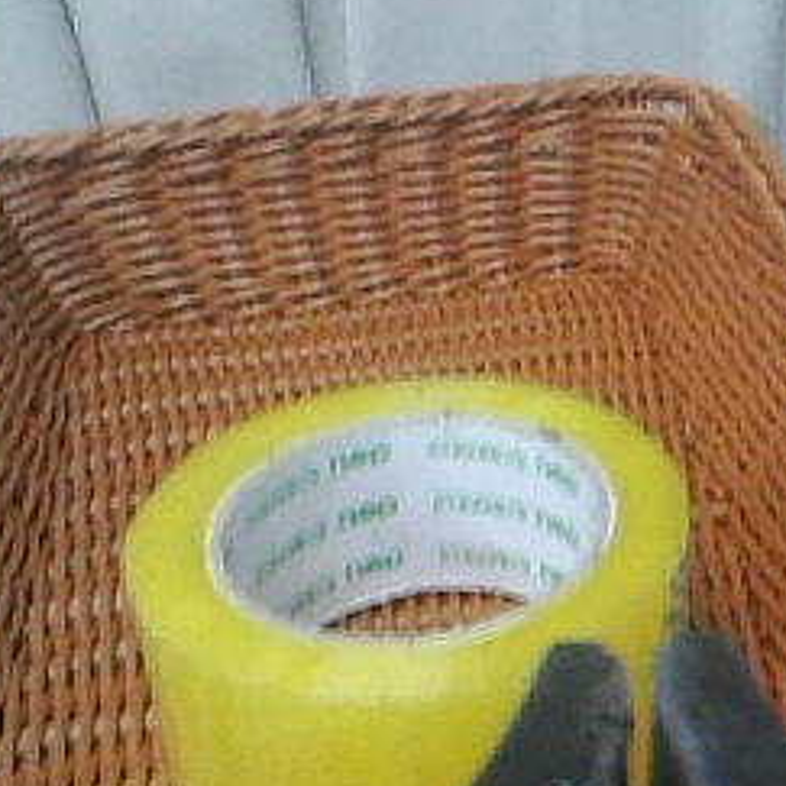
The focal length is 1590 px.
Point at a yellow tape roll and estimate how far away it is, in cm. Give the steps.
Position in the image: (321, 748)
Edges: (152, 690), (681, 565)
Apparent size = √((681 - 152)² + (690 - 565)²) = 544 px
Actual size ≈ 10.0 cm
Distance = focal length · actual size / apparent size = 1590 · 10.0 / 544 = 29.2 cm
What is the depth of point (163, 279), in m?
0.494
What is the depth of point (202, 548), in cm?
30.9
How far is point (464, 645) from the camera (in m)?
0.281
